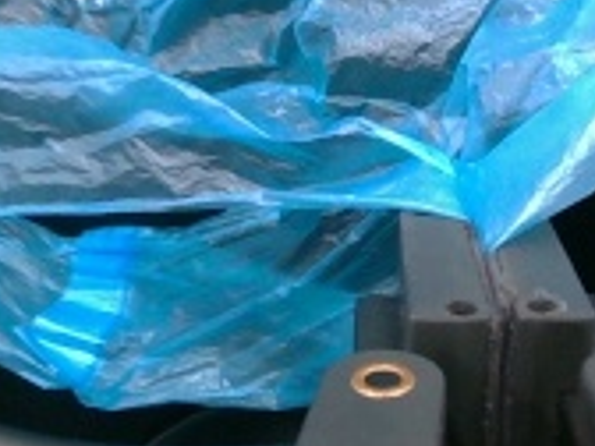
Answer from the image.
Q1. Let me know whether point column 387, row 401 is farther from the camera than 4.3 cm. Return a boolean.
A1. true

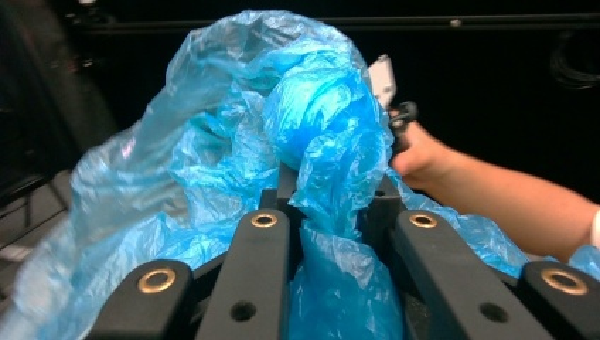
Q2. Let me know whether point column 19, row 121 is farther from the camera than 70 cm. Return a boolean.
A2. true

